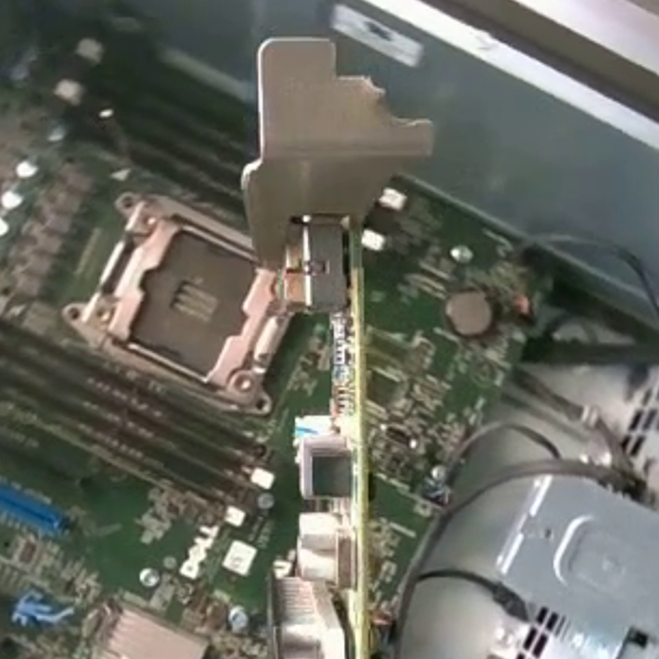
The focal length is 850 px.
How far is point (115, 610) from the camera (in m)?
0.382
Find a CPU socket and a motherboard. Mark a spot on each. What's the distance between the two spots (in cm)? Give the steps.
CPU socket: at (184, 304), depth ≈ 38.1 cm
Motherboard: at (16, 535), depth ≈ 38.3 cm
Difference in the image plane ≈ 12.9 cm
Depth difference = 38.3 − 38.1 = 0.2 cm
Distance = √(difference in the image plane² + depth difference²) = √(12.9² + 0.2²) = 12.9 cm
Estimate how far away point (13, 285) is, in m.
0.381
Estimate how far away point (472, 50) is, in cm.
23.7
